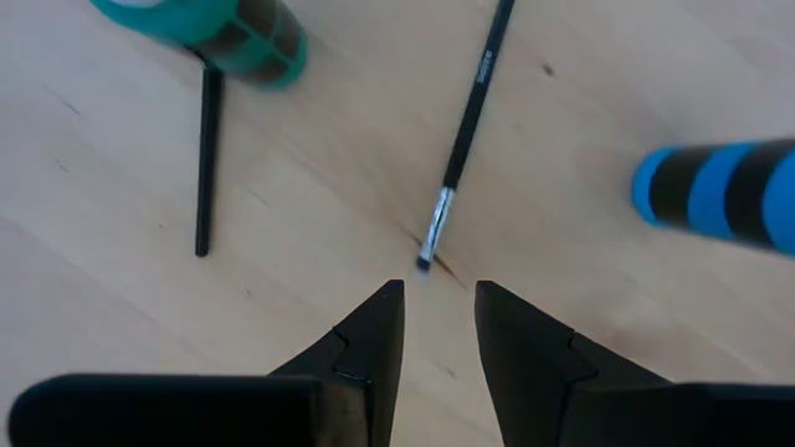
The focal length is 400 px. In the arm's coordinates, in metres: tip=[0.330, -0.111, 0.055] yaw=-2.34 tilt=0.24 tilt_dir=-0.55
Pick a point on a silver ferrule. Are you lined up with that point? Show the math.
Silver ferrule: at (445, 196)
Where the gripper would land: (434, 256)
Offset right in the image ≈ 0.005 m
Offset up in the image ≈ 0.025 m
Image right, in the arm's axes = (cos(yaw), sin(yaw)) = (cos(-2.34), sin(-2.34)) = (-0.696, -0.718)
Image up, in the arm's axes = (-sin(yaw), cos(yaw)) = (0.718, -0.696)
Move = offset right · image right + offset up · image up = 0.005 · (-0.696, -0.718) + 0.025 · (0.718, -0.696) = (0.014, -0.021) m
Goal = tip + move = (0.330, -0.111) + (0.014, -0.021) = (0.344, -0.132) m
Length of the move = √(0.014² + (-0.021)²) = 0.025 m
Lined up (within 0.02 m)? 0.025 ≥ 0.02, so no
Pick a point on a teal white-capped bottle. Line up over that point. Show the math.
Teal white-capped bottle: at (244, 32)
Where the gripper would land: (434, 256)
Offset right in the image ≈ -0.053 m
Offset up in the image ≈ 0.072 m
Image right, in the arm's axes = (cos(yaw), sin(yaw)) = (cos(-2.34), sin(-2.34)) = (-0.696, -0.718)
Image up, in the arm's axes = (-sin(yaw), cos(yaw)) = (0.718, -0.696)
Move = offset right · image right + offset up · image up = -0.053 · (-0.696, -0.718) + 0.072 · (0.718, -0.696) = (0.089, -0.012) m
Goal = tip + move = (0.330, -0.111) + (0.089, -0.012) = (0.419, -0.123) m
Length of the move = √(0.089² + (-0.012)²) = 0.090 m
Already lined up (within 0.02 m)? 0.090 ≥ 0.02, so no
